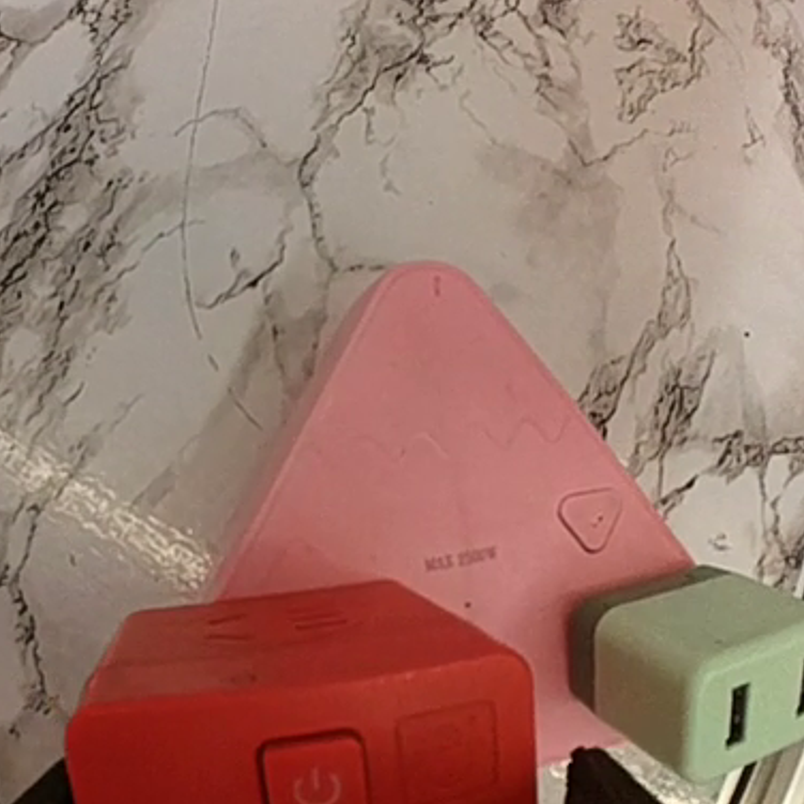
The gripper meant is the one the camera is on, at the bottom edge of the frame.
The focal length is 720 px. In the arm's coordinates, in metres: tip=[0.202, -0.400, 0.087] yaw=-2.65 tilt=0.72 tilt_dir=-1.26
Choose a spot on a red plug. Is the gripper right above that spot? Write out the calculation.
Red plug: at (304, 753)
Going straight down, the gripper lands at: (332, 796)
Offset right in the image ≈ -0.006 m
Offset up in the image ≈ 0.010 m
Image right, in the arm's axes = (cos(yaw), sin(yaw)) = (cos(-2.65), sin(-2.65)) = (-0.882, -0.472)
Image up, in the arm's axes = (-sin(yaw), cos(yaw)) = (0.472, -0.882)
Move = offset right × image right + offset up × image up = -0.006 × (-0.882, -0.472) + 0.010 × (0.472, -0.882) = (0.010, -0.006) m
Goal = tip + move = (0.202, -0.400) + (0.010, -0.006) = (0.212, -0.406) m
Length of the move = √(0.010² + (-0.006)²) = 0.012 m
Lined up (within 0.02 m)? 0.012 < 0.02, so yes
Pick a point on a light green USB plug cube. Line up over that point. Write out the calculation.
Light green USB plug cube: at (713, 668)
Going straight down, the gripper lands at: (332, 796)
Offset right in the image ≈ 0.063 m
Offset up in the image ≈ 0.014 m
Image right, in the arm's axes = (cos(yaw), sin(yaw)) = (cos(-2.65), sin(-2.65)) = (-0.882, -0.472)
Image up, in the arm's axes = (-sin(yaw), cos(yaw)) = (0.472, -0.882)
Move = offset right × image right + offset up × image up = 0.063 × (-0.882, -0.472) + 0.014 × (0.472, -0.882) = (-0.049, -0.042) m
Goal = tip + move = (0.202, -0.400) + (-0.049, -0.042) = (0.153, -0.442) m
Length of the move = √((-0.049)² + (-0.042)²) = 0.065 m
Lined up before the move (within 0.02 m)? 0.065 ≥ 0.02, so no
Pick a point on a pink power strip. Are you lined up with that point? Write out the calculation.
Pink power strip: at (437, 469)
Going straight down, the gripper lands at: (332, 796)
Offset right in the image ≈ 0.028 m
Offset up in the image ≈ 0.056 m
Image right, in the arm's axes = (cos(yaw), sin(yaw)) = (cos(-2.65), sin(-2.65)) = (-0.882, -0.472)
Image up, in the arm's axes = (-sin(yaw), cos(yaw)) = (0.472, -0.882)
Move = offset right × image right + offset up × image up = 0.028 × (-0.882, -0.472) + 0.056 × (0.472, -0.882) = (0.002, -0.063) m
Goal = tip + move = (0.202, -0.400) + (0.002, -0.063) = (0.204, -0.463) m
Length of the move = √(0.002² + (-0.063)²) = 0.063 m
Lined up (within 0.02 m)? 0.063 ≥ 0.02, so no
